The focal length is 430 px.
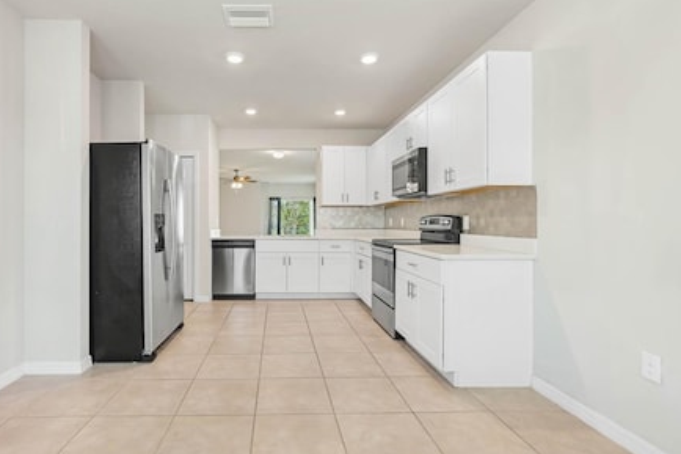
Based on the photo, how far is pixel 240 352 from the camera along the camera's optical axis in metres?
3.43

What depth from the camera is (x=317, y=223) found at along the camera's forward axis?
6.50 m

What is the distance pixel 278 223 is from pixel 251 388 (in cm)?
915

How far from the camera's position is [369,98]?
16.3 feet

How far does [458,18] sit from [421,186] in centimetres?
135

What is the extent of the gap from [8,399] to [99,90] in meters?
2.95

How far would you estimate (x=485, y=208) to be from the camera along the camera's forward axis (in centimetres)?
354

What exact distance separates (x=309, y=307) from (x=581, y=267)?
3.46 m

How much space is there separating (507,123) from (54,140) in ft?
10.0

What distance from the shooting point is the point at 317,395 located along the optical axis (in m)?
2.64

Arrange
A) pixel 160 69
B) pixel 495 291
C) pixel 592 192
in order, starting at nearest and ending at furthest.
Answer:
pixel 592 192, pixel 495 291, pixel 160 69

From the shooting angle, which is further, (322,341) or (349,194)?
(349,194)

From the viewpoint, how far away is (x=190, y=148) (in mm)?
5492

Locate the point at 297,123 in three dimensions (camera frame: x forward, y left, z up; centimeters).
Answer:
(605, 65, 148)

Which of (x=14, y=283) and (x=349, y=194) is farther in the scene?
(x=349, y=194)

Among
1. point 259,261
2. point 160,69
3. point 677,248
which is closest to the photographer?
point 677,248

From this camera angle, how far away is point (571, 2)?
2587 millimetres

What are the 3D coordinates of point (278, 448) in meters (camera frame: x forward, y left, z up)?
(1.99, 0.30, -1.04)

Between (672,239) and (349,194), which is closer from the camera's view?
(672,239)

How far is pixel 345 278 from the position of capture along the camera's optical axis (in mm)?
5955

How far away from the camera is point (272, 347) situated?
358cm

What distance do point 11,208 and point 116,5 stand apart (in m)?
1.52

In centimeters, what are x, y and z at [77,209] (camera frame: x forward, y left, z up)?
(279, 187, 12)
